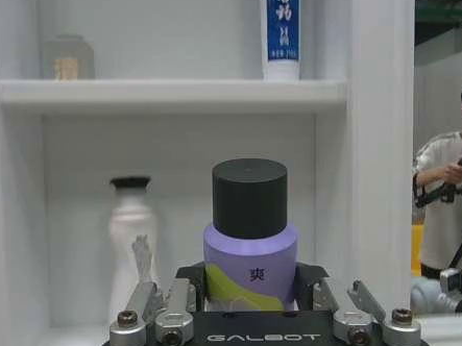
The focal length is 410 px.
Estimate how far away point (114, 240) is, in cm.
34.0
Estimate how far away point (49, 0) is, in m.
0.37
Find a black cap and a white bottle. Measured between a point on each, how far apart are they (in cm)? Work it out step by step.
Black cap: pixel (128, 181), depth ~ 34.4 cm
White bottle: pixel (134, 223), depth ~ 34.0 cm
Offset across the image ~ 3.5 cm
Depth offset = 34.4 - 34.0 = 0.4 cm
Total distance = sqrt(offset across the image**2 + depth offset**2) = sqrt(3.5**2 + 0.4**2) = 3.5 cm
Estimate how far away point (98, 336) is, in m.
0.38
